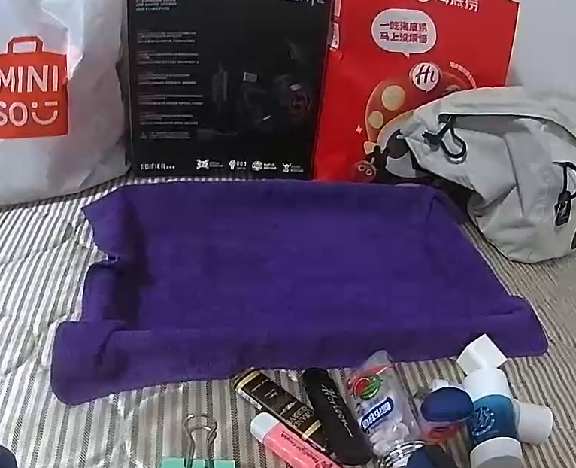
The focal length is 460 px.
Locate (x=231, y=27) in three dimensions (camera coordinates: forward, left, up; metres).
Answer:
(0.447, 0.051, 0.217)

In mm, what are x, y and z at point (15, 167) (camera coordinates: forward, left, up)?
(410, 272, 78)

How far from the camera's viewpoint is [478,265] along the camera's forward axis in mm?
405

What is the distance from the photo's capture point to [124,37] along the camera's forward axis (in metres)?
0.435

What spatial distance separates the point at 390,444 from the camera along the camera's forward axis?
0.809 ft

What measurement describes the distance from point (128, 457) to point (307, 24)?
0.434 meters

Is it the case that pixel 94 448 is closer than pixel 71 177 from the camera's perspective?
Yes

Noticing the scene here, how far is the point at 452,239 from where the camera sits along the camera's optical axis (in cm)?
44.7

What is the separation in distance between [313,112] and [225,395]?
1.116ft

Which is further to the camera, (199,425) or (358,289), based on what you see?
(358,289)

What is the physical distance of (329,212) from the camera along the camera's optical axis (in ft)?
1.579

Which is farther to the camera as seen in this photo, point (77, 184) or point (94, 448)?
point (77, 184)

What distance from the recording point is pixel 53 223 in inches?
17.02

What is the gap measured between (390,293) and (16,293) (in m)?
0.324

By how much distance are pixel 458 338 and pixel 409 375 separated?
0.050m

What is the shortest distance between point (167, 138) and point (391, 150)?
0.838 feet

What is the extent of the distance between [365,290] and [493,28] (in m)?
0.358

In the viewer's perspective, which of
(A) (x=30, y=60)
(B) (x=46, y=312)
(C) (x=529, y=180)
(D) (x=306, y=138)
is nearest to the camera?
(B) (x=46, y=312)

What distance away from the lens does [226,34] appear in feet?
1.475

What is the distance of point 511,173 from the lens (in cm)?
44.9

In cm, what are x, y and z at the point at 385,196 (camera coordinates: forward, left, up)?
(49.1, -10.5, 4.3)

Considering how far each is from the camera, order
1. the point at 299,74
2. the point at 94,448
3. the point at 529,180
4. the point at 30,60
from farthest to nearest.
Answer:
1. the point at 299,74
2. the point at 529,180
3. the point at 30,60
4. the point at 94,448

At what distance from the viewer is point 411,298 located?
39.3cm
